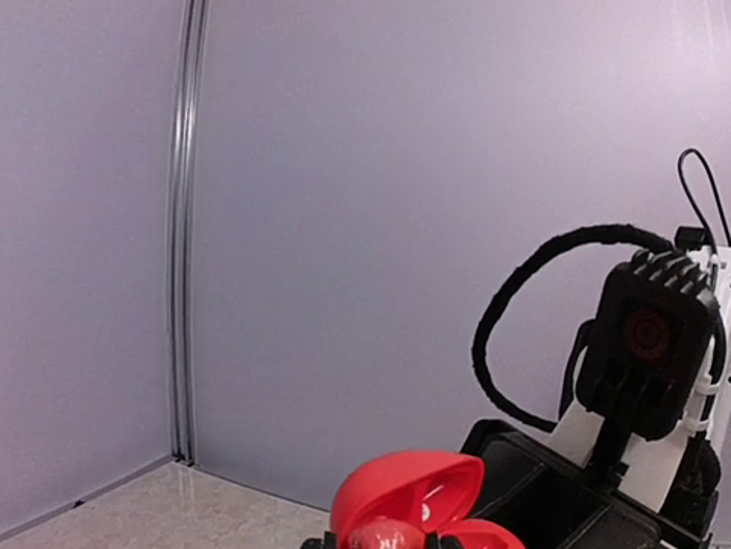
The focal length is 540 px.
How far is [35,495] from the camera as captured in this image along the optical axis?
2.057 ft

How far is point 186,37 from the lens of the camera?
33.37 inches

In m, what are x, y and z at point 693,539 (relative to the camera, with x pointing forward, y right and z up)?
(0.139, 0.108, -0.086)

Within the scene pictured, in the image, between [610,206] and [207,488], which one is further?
[207,488]

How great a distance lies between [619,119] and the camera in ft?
2.006

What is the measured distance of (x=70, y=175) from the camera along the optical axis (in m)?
0.676

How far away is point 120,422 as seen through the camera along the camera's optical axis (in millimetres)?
790

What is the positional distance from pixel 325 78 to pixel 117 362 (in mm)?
546

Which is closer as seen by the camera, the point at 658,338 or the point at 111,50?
the point at 658,338

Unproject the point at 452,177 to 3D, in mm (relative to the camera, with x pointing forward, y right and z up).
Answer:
(709, 116, 131)

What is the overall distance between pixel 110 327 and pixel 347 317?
14.60 inches

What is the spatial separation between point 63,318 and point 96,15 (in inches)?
17.62

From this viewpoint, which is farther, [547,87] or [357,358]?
[357,358]

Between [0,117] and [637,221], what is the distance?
0.818 meters

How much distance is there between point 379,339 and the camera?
770 mm

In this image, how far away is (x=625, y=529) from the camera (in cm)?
13.2

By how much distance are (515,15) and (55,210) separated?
0.683 m

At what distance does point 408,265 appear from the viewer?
74.4 centimetres

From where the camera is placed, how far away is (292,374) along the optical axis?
833 mm

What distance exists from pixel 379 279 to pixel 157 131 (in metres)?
0.443

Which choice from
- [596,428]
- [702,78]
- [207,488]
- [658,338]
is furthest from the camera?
[207,488]

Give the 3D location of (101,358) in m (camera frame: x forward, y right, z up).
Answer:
(0.752, -0.407, -0.126)

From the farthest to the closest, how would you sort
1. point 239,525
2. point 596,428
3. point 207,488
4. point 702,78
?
point 207,488 → point 239,525 → point 702,78 → point 596,428
